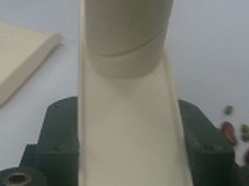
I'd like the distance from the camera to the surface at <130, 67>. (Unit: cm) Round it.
Its depth is about 9 centimetres.
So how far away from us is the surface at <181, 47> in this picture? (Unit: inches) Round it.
Roughly 10 inches.
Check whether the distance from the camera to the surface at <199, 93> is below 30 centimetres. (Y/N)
Y.
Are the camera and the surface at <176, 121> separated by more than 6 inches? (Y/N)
N.
